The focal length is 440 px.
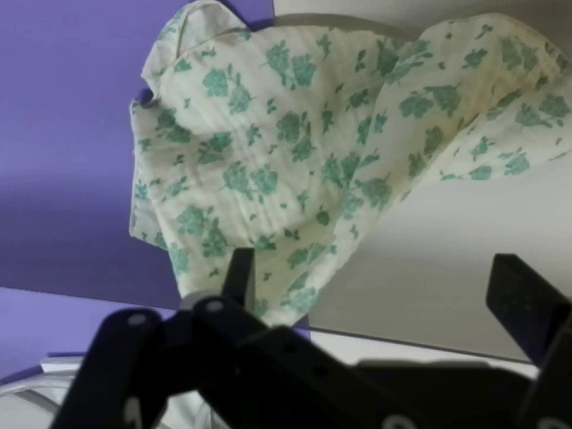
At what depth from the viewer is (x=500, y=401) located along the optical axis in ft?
0.280

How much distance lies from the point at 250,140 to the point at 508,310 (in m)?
0.134

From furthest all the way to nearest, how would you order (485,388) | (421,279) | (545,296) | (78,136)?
(421,279) > (78,136) > (545,296) > (485,388)

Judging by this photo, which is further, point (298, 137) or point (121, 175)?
point (121, 175)

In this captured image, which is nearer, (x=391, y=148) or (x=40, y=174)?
(x=391, y=148)

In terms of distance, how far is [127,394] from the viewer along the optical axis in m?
0.084

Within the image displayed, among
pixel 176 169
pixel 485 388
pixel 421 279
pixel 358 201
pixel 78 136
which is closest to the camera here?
pixel 485 388

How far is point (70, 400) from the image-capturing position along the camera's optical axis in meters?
0.083

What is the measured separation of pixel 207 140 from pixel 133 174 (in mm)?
72

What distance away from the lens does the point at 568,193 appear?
0.273 meters

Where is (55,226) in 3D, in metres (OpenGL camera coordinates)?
(-0.154, -0.008, -0.295)

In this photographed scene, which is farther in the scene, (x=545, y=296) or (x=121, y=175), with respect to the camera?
(x=121, y=175)

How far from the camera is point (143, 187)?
0.880 feet

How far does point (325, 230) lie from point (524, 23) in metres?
0.151

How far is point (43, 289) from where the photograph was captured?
32.1cm

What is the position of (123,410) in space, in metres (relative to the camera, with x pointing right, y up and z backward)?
(-0.030, -0.036, -0.080)

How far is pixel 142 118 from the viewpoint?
235 mm

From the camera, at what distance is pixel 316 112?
219 mm

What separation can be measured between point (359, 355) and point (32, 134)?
10.75 inches

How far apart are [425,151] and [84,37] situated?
19.0cm

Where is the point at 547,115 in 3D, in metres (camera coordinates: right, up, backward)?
(0.140, 0.053, -0.232)

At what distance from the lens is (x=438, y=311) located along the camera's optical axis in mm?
318

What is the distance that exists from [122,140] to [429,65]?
179mm
